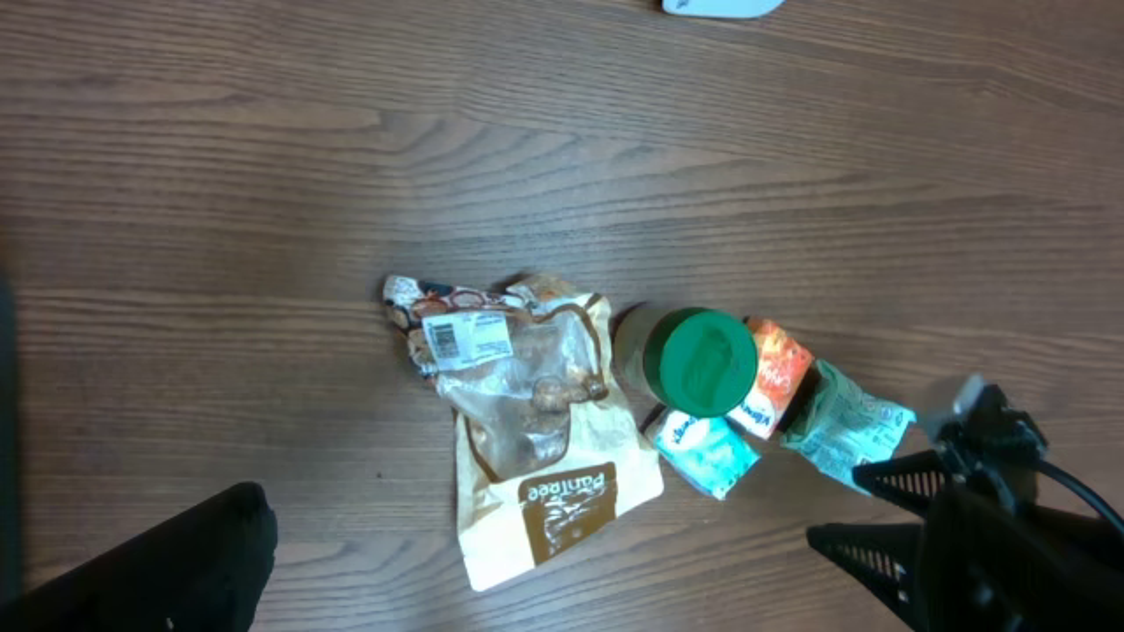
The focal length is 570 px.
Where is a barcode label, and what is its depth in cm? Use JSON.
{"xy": [466, 334], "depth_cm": 34.6}
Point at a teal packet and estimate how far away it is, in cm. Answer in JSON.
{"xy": [845, 432], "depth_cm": 43.9}
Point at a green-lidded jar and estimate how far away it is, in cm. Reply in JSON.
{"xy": [685, 350], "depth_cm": 33.7}
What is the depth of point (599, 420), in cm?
38.2
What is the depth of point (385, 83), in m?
0.362
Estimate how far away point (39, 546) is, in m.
0.339
